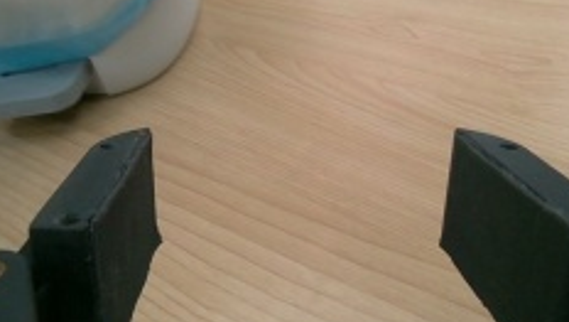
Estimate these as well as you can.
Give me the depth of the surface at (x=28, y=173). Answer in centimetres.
27.9
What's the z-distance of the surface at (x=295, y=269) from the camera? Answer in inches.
8.6
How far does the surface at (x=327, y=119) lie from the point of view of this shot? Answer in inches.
11.1
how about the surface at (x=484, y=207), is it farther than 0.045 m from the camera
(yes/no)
yes
